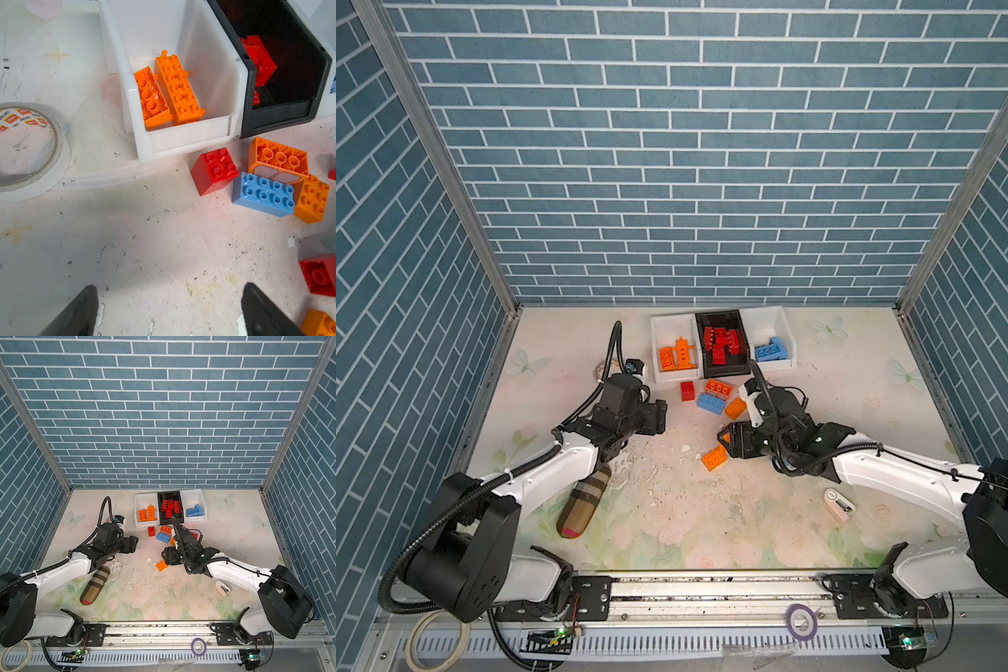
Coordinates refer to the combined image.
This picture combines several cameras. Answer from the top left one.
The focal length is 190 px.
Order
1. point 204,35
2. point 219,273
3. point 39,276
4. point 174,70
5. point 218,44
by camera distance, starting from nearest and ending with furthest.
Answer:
point 39,276, point 219,273, point 218,44, point 204,35, point 174,70

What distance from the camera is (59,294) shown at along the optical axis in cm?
15.6

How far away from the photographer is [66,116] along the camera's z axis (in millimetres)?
230

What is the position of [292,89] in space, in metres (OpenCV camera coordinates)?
(0.173, -0.101, 0.265)

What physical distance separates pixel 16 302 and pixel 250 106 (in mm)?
277

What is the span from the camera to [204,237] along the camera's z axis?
19.7 cm

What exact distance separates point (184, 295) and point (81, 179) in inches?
5.95

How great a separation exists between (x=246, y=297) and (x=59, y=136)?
199 mm

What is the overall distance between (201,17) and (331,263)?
0.283 meters

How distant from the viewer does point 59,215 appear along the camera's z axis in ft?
0.603

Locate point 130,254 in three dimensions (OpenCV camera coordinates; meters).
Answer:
(-0.036, 0.079, 0.179)

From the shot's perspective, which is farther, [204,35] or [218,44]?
[204,35]

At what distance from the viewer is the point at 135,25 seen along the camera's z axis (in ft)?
0.826

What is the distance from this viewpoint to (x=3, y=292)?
0.494ft

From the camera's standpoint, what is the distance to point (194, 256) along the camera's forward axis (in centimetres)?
18.8

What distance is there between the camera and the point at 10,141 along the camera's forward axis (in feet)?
0.675

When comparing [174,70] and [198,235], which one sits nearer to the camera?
[198,235]
